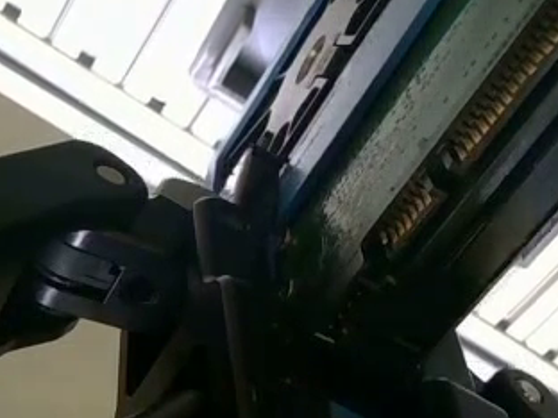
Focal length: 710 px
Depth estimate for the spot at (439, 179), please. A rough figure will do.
Roughly 10 cm.
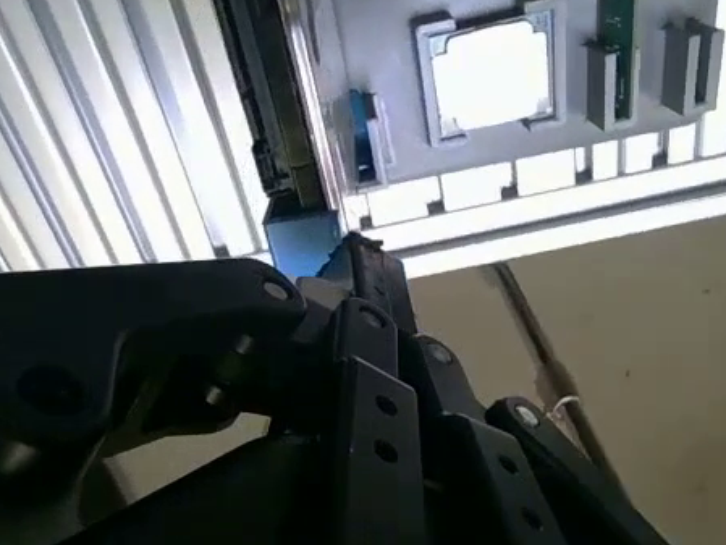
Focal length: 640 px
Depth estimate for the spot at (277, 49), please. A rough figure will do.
Roughly 15 cm.
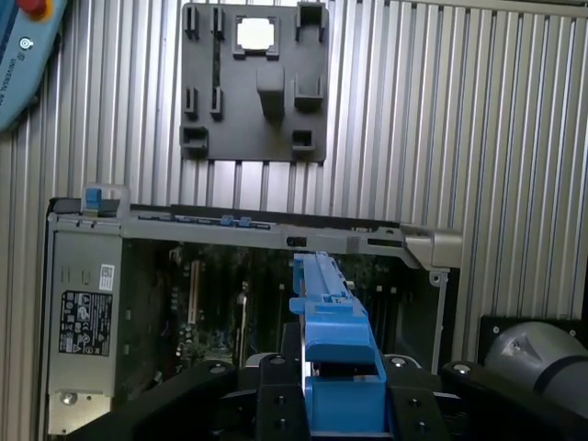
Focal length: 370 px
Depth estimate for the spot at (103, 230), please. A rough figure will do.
Roughly 35 cm.
